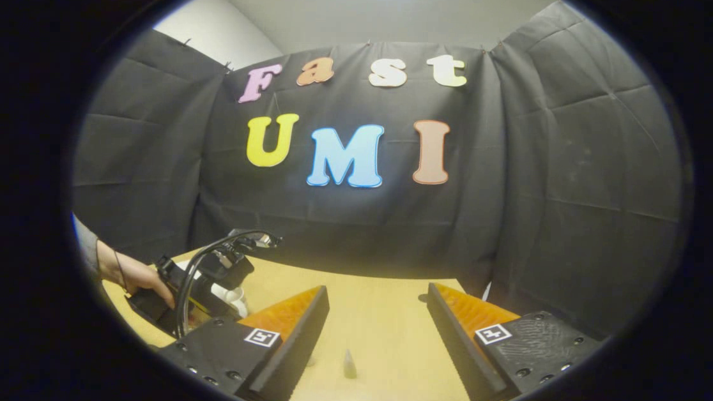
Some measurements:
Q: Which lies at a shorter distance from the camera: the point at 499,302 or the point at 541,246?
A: point at 541,246
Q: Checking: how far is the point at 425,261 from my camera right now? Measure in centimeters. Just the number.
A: 79.4
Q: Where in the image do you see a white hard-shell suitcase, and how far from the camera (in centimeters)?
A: White hard-shell suitcase not found
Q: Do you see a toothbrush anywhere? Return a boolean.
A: False
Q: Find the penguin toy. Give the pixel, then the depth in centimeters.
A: Not in the image
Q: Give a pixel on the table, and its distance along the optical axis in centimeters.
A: 377,324, 43.7 centimetres
